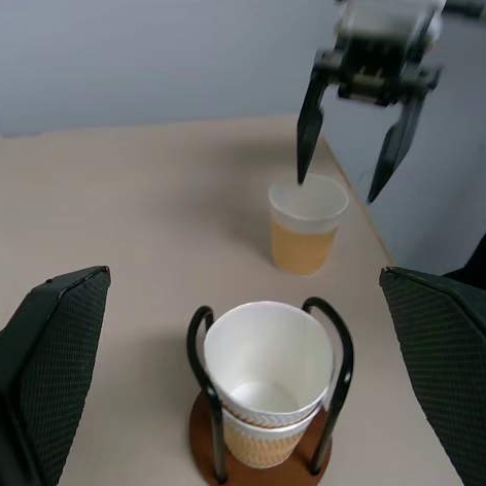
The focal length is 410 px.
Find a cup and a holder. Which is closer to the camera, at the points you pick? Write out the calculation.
Cup: at (309, 221), depth ≈ 35.7 cm
Holder: at (300, 473), depth ≈ 27.5 cm
Comparison: 27.5 < 35.7
Answer: holder
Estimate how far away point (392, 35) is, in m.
0.24
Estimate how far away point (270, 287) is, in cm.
40.0
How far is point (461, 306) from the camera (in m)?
0.07
